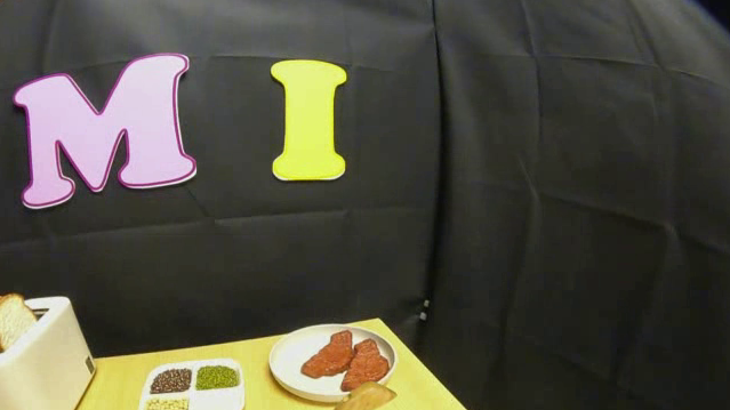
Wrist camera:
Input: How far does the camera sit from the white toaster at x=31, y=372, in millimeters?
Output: around 258 mm
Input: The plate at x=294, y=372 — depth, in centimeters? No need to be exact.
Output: around 49 cm
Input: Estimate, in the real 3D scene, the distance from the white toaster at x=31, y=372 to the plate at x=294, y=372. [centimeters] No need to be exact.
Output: around 38 cm
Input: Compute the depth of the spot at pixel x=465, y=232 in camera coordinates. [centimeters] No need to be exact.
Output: around 93 cm
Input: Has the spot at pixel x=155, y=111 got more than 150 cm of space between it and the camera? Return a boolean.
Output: false
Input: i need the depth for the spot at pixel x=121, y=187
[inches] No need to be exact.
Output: around 23 in
